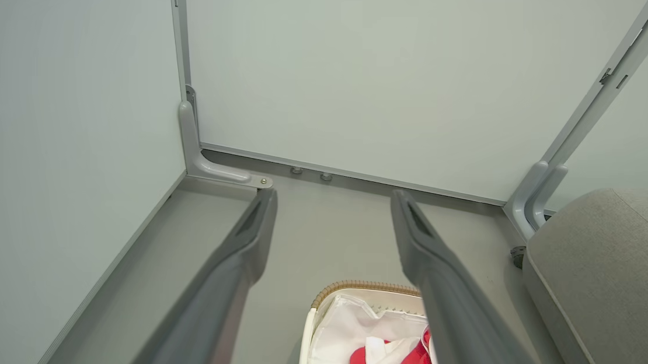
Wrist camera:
Of the spot at pixel column 546, row 174 and the spot at pixel column 552, row 249, the one in front from the camera's view is the spot at pixel column 552, row 249.
The camera's distance to the spot at pixel column 480, row 204 comes out to 37.5 inches.
As the crow flies, the spot at pixel column 225, row 26 to the spot at pixel column 567, row 200 is 42.5 inches.
